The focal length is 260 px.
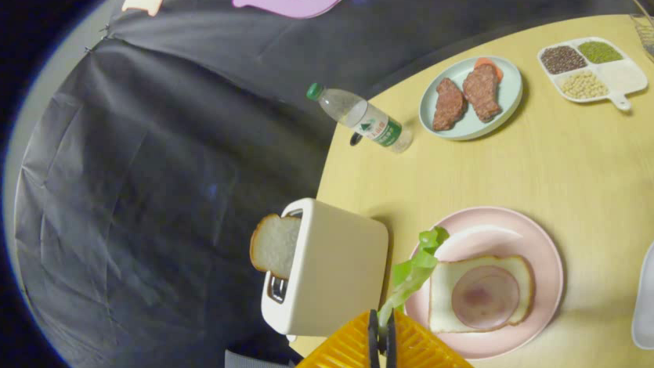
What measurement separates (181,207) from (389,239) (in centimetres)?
65.3

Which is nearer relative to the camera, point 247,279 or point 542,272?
point 542,272

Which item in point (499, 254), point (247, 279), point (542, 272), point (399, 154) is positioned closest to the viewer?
point (542, 272)

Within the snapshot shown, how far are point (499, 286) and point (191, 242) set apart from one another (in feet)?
2.683

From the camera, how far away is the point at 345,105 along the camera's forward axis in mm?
421

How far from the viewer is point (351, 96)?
0.424m

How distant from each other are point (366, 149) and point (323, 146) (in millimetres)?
337

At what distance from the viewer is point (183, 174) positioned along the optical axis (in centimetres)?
73.7

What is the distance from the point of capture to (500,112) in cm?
31.6

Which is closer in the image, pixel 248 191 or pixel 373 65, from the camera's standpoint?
pixel 373 65

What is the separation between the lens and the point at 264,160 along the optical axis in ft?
2.791

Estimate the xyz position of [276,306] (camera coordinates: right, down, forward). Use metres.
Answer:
(-0.083, 0.196, 0.328)

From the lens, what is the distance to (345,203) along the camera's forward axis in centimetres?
60.4

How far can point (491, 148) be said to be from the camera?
1.056 feet

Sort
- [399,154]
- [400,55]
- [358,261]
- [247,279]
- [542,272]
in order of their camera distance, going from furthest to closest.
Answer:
[247,279]
[400,55]
[399,154]
[358,261]
[542,272]

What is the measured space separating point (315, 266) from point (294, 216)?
0.097 m

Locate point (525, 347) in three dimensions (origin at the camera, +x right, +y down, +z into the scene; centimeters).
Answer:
(20.3, 20.1, 15.8)

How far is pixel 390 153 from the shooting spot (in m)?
0.537

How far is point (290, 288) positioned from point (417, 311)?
0.176 metres

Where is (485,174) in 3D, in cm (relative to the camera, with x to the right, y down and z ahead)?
(22.1, -2.0, 31.5)

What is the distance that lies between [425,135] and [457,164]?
120 millimetres

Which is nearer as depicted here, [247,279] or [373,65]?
[373,65]

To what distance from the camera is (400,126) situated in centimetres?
47.3
